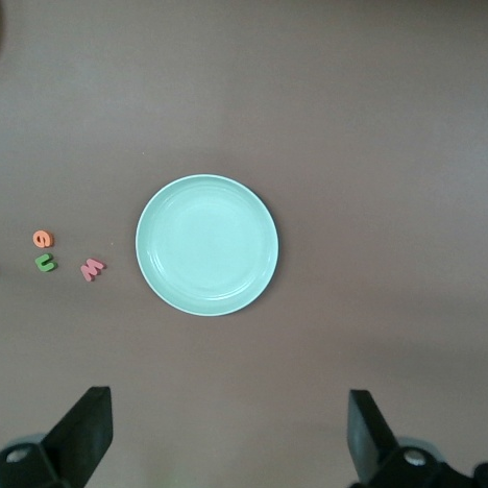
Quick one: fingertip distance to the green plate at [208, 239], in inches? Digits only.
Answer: 16.7
